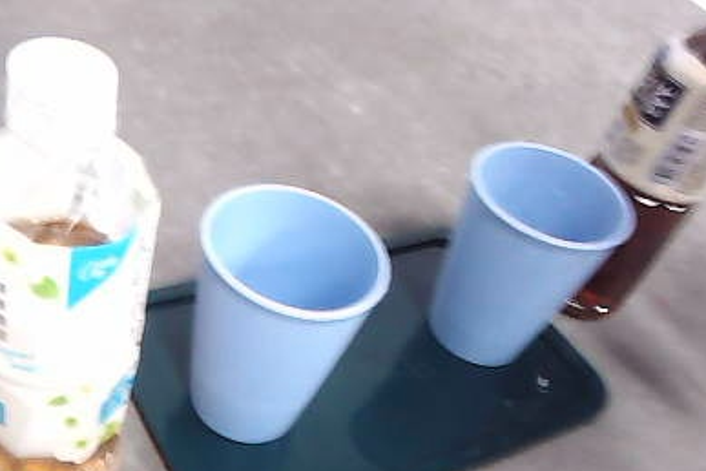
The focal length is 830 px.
How much is the width of the blue cup at (294, 274), in centimetres?
Answer: 7.3 centimeters.
Give me the direct distance from the tray at (404, 418) to the bottle at (59, 199). Measure in centimetres.
Answer: 25.1 centimeters.
Please tell me how long the blue cup at (294, 274) is. Measure in centimetres.
Answer: 11.9 centimeters.
